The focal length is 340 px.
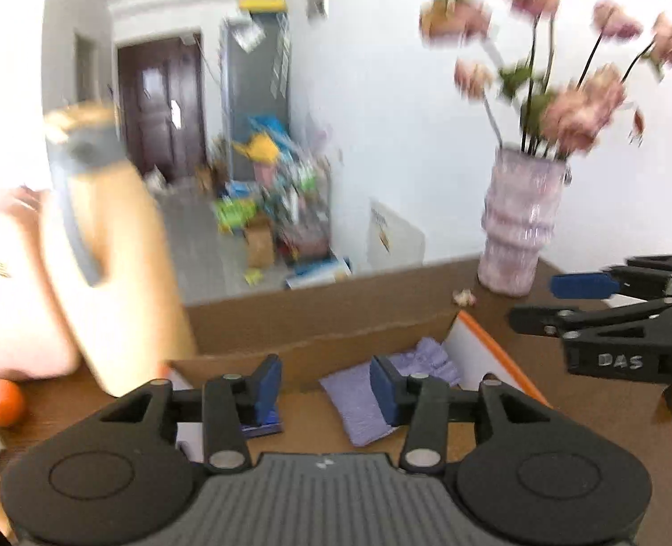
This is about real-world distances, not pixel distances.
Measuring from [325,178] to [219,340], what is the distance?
1.678m

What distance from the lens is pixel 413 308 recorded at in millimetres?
497

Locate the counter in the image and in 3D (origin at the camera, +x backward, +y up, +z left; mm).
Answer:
(597, 409), at (-301, -170, -333)

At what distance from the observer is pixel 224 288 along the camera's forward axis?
196.1 centimetres

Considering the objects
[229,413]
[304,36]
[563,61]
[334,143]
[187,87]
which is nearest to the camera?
[229,413]

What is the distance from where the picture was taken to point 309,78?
6.696 ft

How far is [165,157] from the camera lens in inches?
151.70

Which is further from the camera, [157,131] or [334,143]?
[157,131]

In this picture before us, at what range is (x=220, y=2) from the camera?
304.6cm

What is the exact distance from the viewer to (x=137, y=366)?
0.300m

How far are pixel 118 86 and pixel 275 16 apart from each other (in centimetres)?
252.2

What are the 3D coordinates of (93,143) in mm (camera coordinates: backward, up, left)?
(-218, 114, 210)

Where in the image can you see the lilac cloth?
[373,404]

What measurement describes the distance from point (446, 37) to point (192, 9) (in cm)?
460.4

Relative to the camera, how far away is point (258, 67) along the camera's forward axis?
7.723 feet

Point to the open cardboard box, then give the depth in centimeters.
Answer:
[329, 338], 33.4 centimeters

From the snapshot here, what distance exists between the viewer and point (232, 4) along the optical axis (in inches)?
122.24

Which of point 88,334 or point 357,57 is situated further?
point 357,57

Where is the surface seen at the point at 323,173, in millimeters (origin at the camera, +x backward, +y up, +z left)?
(-1945, 597, 70)

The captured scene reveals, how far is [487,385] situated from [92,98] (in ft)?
13.547
